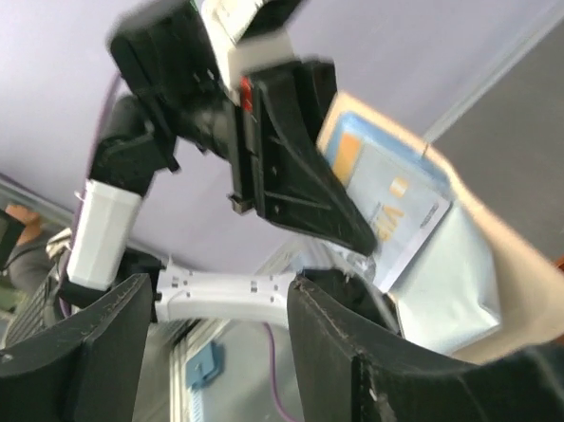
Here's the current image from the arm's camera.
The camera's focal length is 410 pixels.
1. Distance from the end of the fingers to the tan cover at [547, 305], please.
Around 15.5 cm, I'd say.
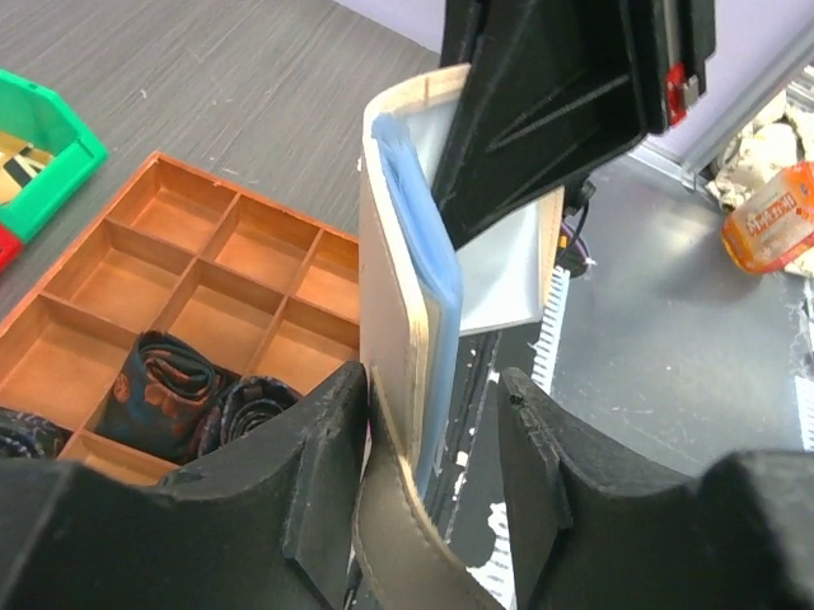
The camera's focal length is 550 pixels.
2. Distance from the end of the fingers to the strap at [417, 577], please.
Around 5.9 cm, I'd say.
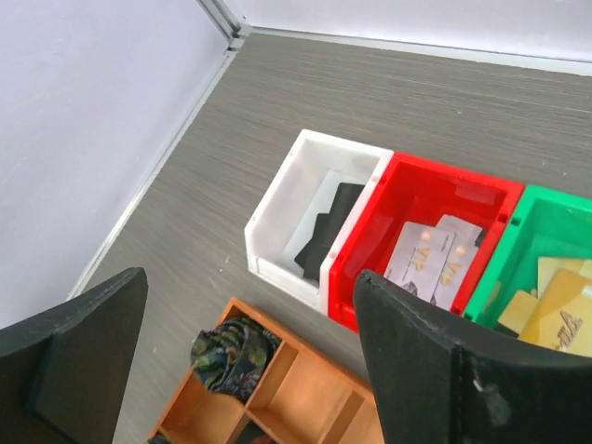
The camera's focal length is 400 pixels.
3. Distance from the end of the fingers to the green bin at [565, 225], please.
Around 32.7 cm, I'd say.
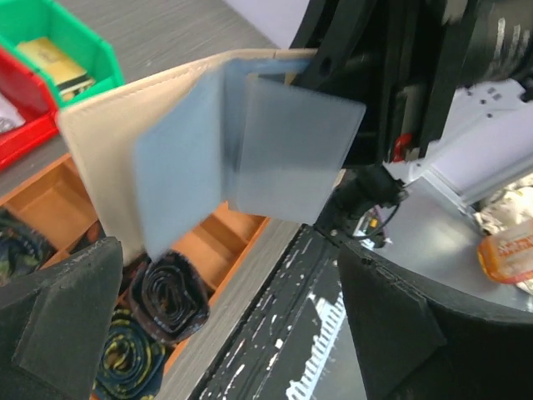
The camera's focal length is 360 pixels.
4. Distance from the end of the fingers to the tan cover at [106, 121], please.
Around 6.9 cm, I'd say.
